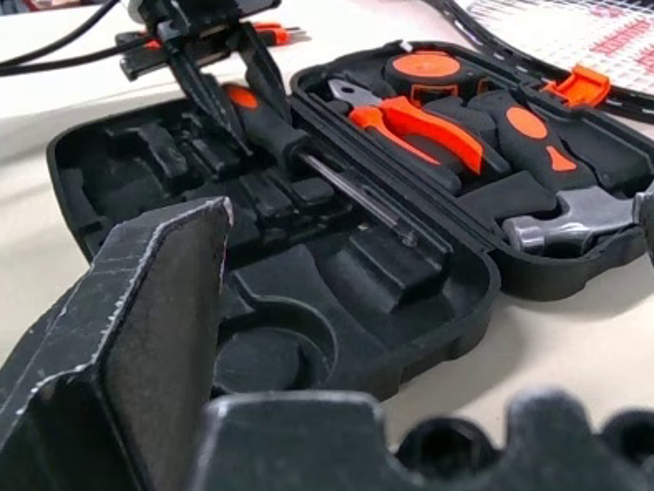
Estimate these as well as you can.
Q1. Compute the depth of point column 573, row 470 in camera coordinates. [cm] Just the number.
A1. 4.3

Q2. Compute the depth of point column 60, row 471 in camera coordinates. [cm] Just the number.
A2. 6.2

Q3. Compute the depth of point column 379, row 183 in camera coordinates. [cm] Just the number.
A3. 33.4

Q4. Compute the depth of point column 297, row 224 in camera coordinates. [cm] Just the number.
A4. 32.2

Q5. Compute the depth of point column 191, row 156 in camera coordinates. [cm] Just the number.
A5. 37.4

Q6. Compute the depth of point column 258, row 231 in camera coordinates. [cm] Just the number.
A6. 31.0

